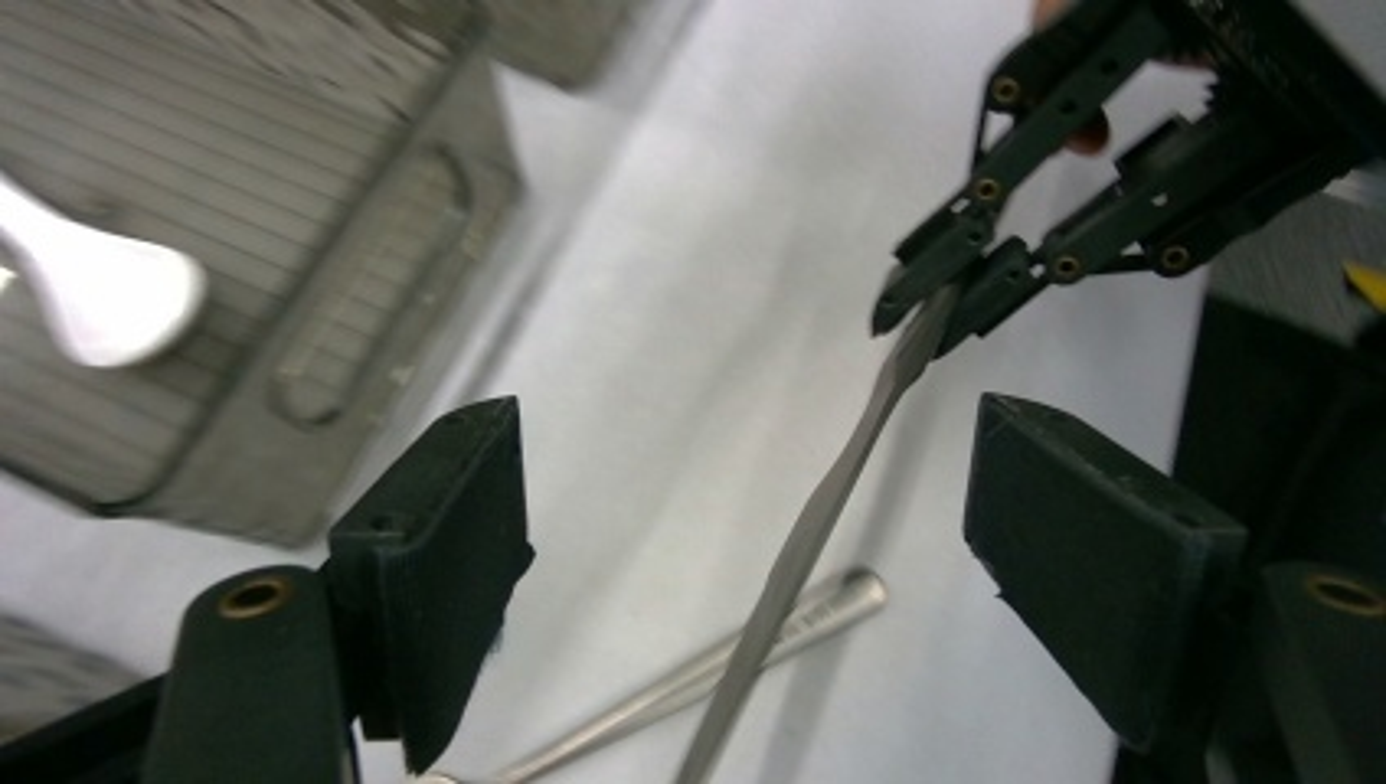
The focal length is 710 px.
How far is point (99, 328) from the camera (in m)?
0.212
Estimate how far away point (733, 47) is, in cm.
28.4
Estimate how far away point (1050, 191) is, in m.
0.267
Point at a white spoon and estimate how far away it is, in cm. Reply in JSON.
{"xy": [119, 285], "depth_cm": 21.9}
